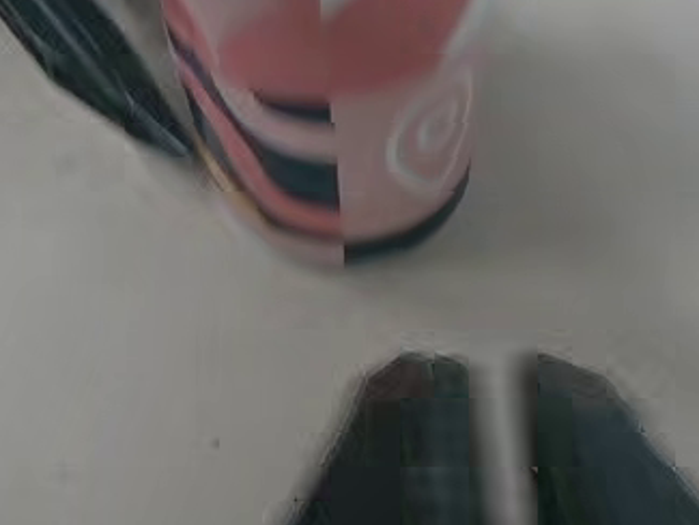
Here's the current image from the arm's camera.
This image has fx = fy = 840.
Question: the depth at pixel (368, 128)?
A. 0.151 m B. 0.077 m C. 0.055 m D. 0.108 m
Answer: A

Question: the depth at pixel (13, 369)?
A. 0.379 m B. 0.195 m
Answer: B

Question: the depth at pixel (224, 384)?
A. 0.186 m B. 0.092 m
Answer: A

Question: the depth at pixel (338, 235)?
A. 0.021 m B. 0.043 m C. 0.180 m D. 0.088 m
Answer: C

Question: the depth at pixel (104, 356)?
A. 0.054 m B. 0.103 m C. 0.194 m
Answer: C

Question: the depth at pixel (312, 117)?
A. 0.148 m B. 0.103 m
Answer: A

